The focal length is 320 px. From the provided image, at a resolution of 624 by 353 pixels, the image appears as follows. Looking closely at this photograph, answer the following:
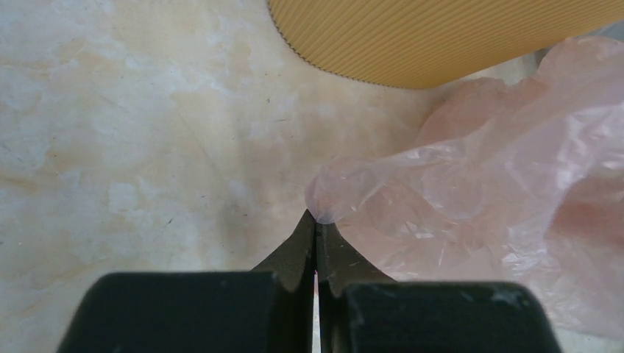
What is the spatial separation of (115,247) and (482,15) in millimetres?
229

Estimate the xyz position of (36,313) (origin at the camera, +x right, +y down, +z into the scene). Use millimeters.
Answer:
(-135, 66, 151)

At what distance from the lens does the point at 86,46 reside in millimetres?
173

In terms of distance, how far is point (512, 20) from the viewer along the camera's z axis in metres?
0.167

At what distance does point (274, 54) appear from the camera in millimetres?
228

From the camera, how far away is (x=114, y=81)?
0.178 metres

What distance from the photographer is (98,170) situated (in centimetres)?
17.0

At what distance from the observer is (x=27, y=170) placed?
0.510 feet

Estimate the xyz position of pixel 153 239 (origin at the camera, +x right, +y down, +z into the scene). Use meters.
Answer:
(-0.092, 0.035, 0.178)

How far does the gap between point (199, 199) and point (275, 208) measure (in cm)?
4.9

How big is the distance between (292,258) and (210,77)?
156mm

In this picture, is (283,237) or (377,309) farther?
(283,237)

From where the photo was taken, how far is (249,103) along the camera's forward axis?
0.705ft

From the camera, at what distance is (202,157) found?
0.644 ft

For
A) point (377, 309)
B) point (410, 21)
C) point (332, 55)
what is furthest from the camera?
point (332, 55)

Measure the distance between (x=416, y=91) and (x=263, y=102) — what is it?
0.495 ft

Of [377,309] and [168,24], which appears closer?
[377,309]
